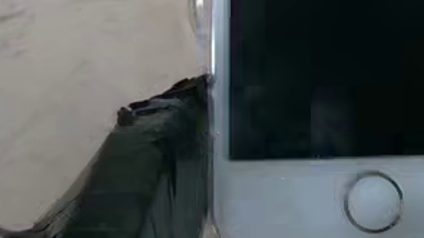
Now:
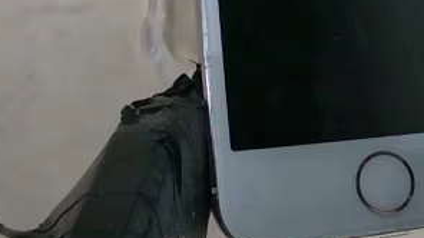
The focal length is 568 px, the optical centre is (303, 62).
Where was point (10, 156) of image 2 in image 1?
[65, 138]
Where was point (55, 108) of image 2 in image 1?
[106, 90]
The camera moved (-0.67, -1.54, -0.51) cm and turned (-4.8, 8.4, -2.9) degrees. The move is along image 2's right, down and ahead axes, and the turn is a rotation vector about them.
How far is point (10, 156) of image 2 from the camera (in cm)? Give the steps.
In image 1: (65, 138)
Lens distortion: small
Without the rotation = (65, 138) rotated by (4.8, -8.4, 2.9) degrees = (-41, 79)
Parallax in y = 79 - 156 = -77 px
Pixels from centre = 79 - 62 = 17 px
Depth = (focal length × move down - pixels from centre × move ahead) / parallax = (568 × (-1.54) - 17 × (-0.51)) / (-77) = (-874.72 - (-8.67)) / (-77) = -866.05 / (-77) = 11.2 cm
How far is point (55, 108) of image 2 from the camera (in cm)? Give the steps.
In image 1: (106, 90)
Lens distortion: small
Without the rotation = (106, 90) rotated by (4.8, -8.4, 2.9) degrees = (7, 30)
Parallax in y = 30 - 108 = -78 px
Pixels from centre = 30 - 62 = -32 px
Depth = (focal length × move down - pixels from centre × move ahead) / parallax = (568 × (-1.54) - (-32) × (-0.51)) / (-78) = (-874.72 - 16.32) / (-78) = -891.04 / (-78) = 11.4 cm
